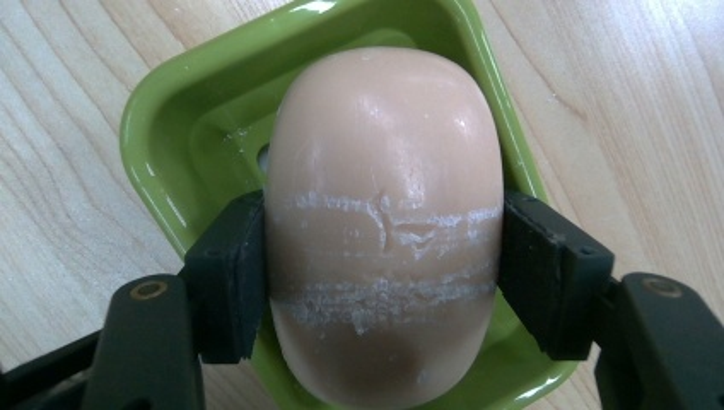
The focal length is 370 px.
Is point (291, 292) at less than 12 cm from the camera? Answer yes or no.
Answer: yes
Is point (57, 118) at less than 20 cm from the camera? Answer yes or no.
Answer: yes
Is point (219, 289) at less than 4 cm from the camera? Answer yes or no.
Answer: no
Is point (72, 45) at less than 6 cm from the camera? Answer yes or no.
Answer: no
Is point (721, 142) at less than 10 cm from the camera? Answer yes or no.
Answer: no
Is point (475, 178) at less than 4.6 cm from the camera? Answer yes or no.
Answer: no
